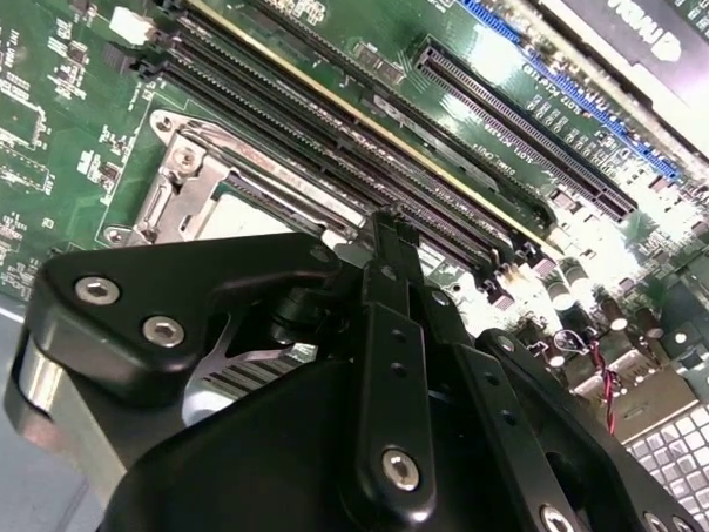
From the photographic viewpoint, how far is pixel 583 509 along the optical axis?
88 mm

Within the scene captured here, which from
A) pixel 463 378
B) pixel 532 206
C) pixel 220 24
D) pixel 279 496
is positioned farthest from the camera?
pixel 532 206

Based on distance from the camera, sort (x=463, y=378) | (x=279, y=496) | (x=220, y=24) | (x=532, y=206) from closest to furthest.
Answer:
(x=279, y=496) → (x=463, y=378) → (x=220, y=24) → (x=532, y=206)

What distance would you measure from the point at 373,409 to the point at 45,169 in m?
0.165

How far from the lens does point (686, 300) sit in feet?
0.595

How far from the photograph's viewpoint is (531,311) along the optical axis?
19.5 centimetres

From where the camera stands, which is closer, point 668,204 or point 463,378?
point 463,378

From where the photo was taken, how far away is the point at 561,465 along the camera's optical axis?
0.314ft

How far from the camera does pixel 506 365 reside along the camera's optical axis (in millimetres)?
111

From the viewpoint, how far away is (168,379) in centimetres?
6.9

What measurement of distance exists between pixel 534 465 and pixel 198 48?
5.53 inches

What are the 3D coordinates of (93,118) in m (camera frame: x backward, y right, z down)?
(-0.159, -0.090, -0.051)

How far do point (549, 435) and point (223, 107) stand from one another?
0.433 ft

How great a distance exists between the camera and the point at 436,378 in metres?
0.104

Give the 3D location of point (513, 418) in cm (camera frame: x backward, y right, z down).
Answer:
(-8.5, 2.9, 2.8)

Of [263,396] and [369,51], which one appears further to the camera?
[369,51]

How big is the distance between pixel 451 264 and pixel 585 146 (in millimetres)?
63

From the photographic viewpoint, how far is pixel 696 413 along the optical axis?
16.8 centimetres

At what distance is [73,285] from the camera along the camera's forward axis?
72mm

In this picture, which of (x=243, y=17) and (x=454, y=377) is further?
(x=243, y=17)

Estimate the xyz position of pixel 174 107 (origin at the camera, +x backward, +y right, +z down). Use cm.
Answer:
(-15.5, -6.1, -5.3)

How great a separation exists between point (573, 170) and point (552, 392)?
7.8cm

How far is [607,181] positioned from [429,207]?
0.195 feet
